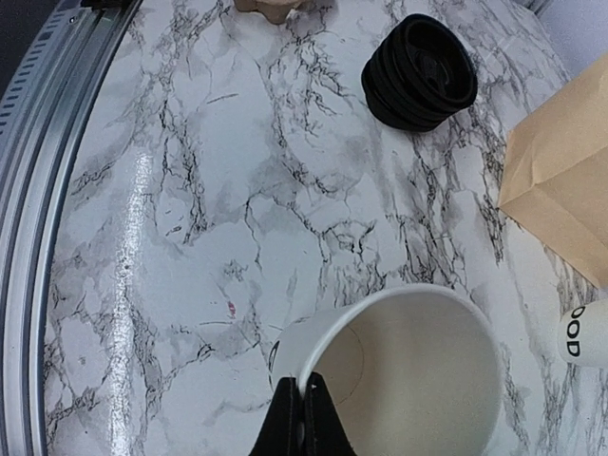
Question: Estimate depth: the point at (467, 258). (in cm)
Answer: 26.3

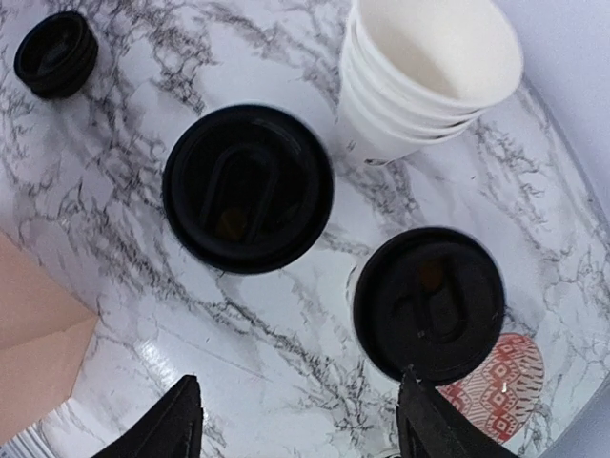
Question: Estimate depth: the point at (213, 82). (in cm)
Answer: 27.9

